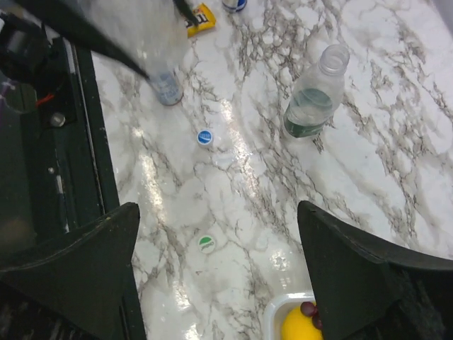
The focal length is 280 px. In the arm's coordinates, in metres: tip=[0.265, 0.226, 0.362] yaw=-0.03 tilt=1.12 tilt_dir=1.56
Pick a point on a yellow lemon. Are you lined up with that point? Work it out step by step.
Yellow lemon: pixel (298, 327)
Spot straight below the gripper: (231, 231)
Offset right in the image ≈ 0.093 m
Offset up in the image ≈ -0.133 m
Image right, in the arm's axes = (cos(yaw), sin(yaw)) = (cos(-0.03), sin(-0.03)) = (1.000, -0.030)
Image up, in the arm's axes = (-sin(yaw), cos(yaw)) = (0.030, 1.000)
Move = offset right × image right + offset up × image up = 0.093 × (1.000, -0.030) + (-0.133) × (0.030, 1.000) = (0.089, -0.136) m
Goal = tip + move = (0.265, 0.226) + (0.089, -0.136) = (0.354, 0.090) m
Distance to move = √(0.089² + (-0.136)²) = 0.163 m
Lined up (within 0.02 m)? 0.163 ≥ 0.02, so no
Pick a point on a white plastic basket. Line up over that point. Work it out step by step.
White plastic basket: pixel (280, 304)
Spot straight below the gripper: (231, 231)
Offset right in the image ≈ 0.066 m
Offset up in the image ≈ -0.097 m
Image right, in the arm's axes = (cos(yaw), sin(yaw)) = (cos(-0.03), sin(-0.03)) = (1.000, -0.030)
Image up, in the arm's axes = (-sin(yaw), cos(yaw)) = (0.030, 1.000)
Move = offset right × image right + offset up × image up = 0.066 × (1.000, -0.030) + (-0.097) × (0.030, 1.000) = (0.063, -0.099) m
Goal = tip + move = (0.265, 0.226) + (0.063, -0.099) = (0.328, 0.127) m
Distance to move = √(0.063² + (-0.099)²) = 0.117 m
Lined up to begin with (within 0.02 m)? 0.117 ≥ 0.02, so no
